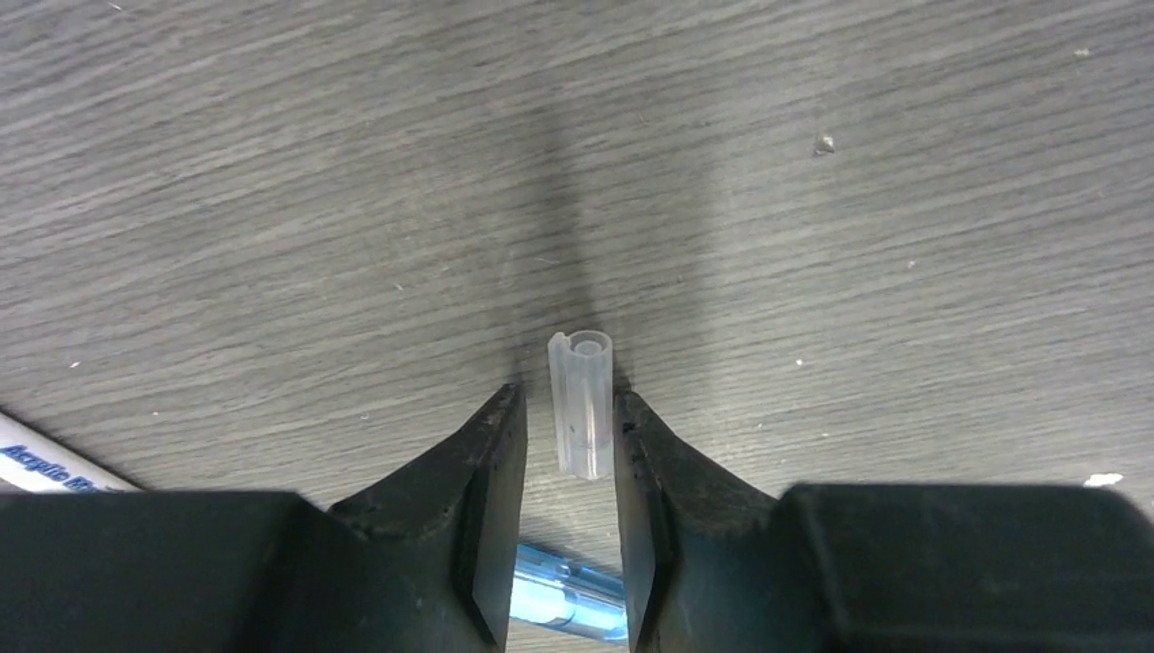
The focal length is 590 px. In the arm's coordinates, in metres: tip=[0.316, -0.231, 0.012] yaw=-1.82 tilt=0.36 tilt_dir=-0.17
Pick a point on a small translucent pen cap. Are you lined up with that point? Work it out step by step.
Small translucent pen cap: at (583, 350)
Spot straight below the gripper: (567, 400)
Error right in the picture ≈ 0.004 m
Error up in the picture ≈ 0.017 m
Picture right, in the arm's axes = (cos(yaw), sin(yaw)) = (cos(-1.82), sin(-1.82)) = (-0.247, -0.969)
Picture up, in the arm's axes = (-sin(yaw), cos(yaw)) = (0.969, -0.247)
Move = error right * picture right + error up * picture up = 0.004 * (-0.247, -0.969) + 0.017 * (0.969, -0.247) = (0.015, -0.008) m
New position = tip + move = (0.316, -0.231) + (0.015, -0.008) = (0.331, -0.239) m
Distance to move = sqrt(0.015^2 + (-0.008)^2) = 0.017 m
Lined up (within 0.02 m)? 0.017 < 0.02, so yes
